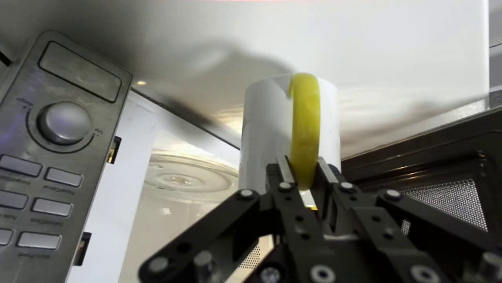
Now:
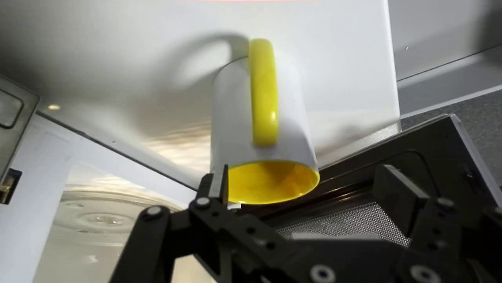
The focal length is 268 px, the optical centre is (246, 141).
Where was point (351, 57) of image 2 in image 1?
[435, 29]
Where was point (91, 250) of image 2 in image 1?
[166, 204]
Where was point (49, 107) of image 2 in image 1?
[138, 82]
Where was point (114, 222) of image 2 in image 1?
[186, 182]
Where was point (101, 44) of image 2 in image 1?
[183, 27]
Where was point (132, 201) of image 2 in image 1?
[202, 166]
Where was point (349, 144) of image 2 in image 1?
[422, 121]
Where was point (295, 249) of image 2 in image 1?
on the gripper
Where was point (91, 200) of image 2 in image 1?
[169, 163]
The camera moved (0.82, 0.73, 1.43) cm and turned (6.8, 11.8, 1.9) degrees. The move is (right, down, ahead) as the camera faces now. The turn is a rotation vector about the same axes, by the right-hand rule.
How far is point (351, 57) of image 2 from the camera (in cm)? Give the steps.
Match in image 1: (435, 29)
Lens distortion: small
With the camera's turn undone = (435, 29) rotated by (-6.8, -11.8, -1.9) degrees = (354, 70)
Shift in y = 70 - 57 = 13 px
Pixels from centre = 70 - 141 = -71 px
Depth = (focal length * move down - pixels from centre * move ahead) / shift = (268 * 0.73 - (-71) * 1.43) / 13 = (195.64 - (-101.53)) / 13 = 297.17 / 13 = 22.9 cm
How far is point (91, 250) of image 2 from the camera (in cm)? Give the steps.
Match in image 1: (166, 204)
Lens distortion: small
With the camera's turn undone = (166, 204) rotated by (-6.8, -11.8, -1.9) degrees = (99, 250)
Shift in x = 99 - 91 = 8 px, too small to triangulate
Depth by eye: about 52.2 cm
